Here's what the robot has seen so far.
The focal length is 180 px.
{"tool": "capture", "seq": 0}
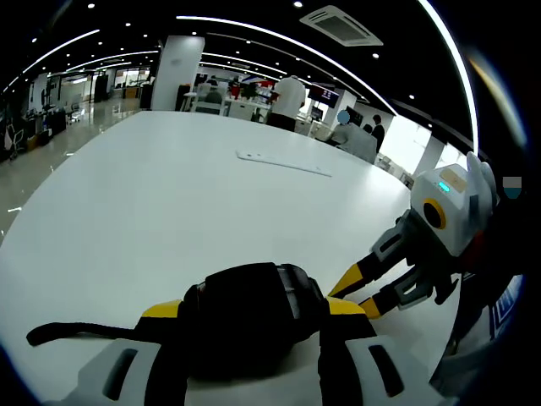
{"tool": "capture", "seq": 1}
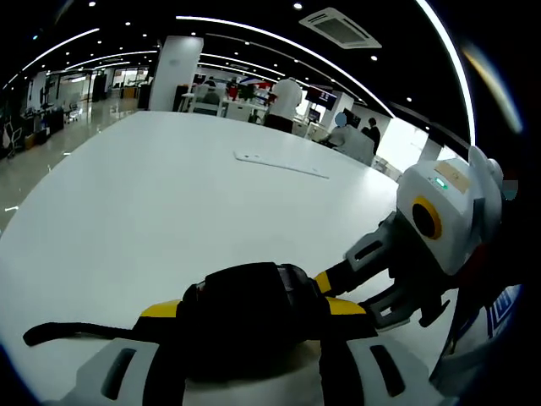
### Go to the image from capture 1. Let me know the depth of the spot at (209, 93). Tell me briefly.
Maybe 2151 mm.

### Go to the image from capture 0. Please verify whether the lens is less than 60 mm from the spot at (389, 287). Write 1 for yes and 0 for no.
0

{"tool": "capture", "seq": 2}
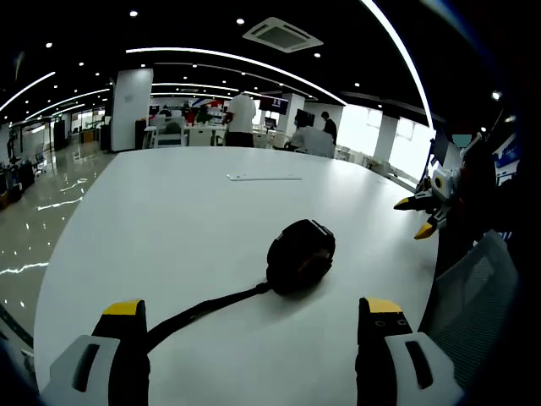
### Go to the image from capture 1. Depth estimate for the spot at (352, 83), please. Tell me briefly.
About 4152 mm.

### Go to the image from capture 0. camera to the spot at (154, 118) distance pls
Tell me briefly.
That's 543 mm.

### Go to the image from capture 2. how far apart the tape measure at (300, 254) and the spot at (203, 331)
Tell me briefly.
Approximately 134 mm.

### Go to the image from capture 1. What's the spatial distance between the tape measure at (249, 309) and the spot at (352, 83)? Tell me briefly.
It comes to 6710 mm.

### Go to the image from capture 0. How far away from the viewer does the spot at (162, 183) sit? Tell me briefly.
It's 248 mm away.

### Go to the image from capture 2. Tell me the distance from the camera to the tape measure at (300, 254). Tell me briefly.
Close to 190 mm.

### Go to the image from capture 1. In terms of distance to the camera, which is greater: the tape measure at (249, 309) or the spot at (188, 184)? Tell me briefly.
It's the spot at (188, 184).

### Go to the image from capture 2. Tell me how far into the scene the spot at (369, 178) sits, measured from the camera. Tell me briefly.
1110 mm or so.

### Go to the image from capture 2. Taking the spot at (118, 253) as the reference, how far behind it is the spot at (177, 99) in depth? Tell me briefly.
The spot at (177, 99) sits 5068 mm further back.

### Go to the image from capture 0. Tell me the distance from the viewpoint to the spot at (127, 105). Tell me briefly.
Its depth is about 3325 mm.

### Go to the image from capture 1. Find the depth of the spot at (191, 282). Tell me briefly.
I'd estimate 149 mm.

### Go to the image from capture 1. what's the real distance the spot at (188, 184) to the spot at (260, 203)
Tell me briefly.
Roughly 119 mm.

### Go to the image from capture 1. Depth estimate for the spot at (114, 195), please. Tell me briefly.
The depth is 192 mm.

